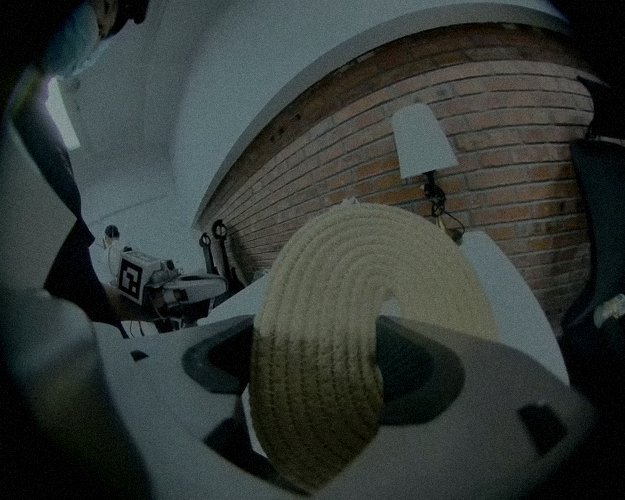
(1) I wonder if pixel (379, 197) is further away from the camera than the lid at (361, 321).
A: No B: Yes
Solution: B
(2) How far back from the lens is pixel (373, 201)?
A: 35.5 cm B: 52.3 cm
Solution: B
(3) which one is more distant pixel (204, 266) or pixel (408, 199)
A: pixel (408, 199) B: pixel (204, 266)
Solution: B
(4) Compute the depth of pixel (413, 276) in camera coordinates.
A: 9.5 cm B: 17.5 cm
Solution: A
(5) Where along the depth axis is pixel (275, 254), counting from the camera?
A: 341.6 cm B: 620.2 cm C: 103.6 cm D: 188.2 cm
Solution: C
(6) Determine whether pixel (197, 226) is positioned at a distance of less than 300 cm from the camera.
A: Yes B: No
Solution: A
